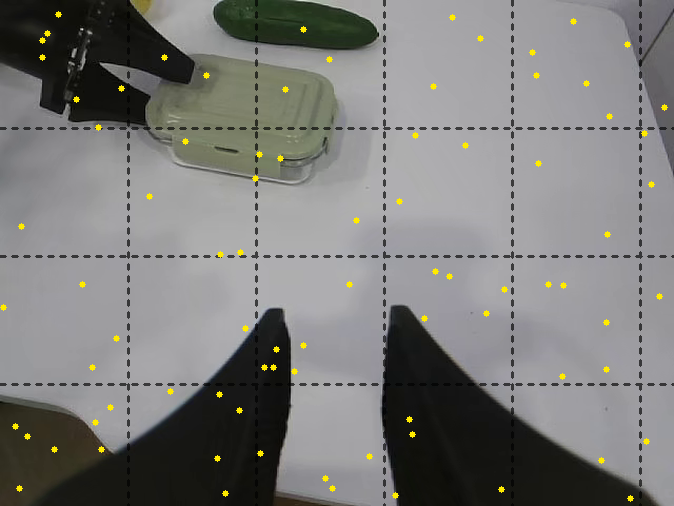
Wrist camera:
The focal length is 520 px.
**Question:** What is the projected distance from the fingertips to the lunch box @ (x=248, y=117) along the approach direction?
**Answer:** 0.321 m.

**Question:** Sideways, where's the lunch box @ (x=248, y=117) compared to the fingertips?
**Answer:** Left: 0.064 m.

